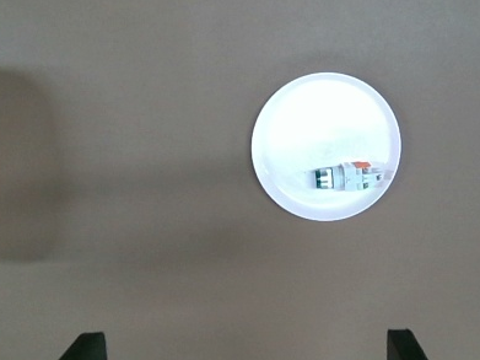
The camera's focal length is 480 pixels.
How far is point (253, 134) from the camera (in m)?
0.588
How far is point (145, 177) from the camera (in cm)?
61.4
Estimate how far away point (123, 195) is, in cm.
61.8
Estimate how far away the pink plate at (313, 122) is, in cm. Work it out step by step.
Actual span ≈ 18.8 cm
Opposite edges: (251, 146), (402, 146)
Apparent span = 402 - 251 = 151 px
Distance from the camera = focal length × actual span / apparent span = 480 × 18.8 / 151 = 59.8 cm
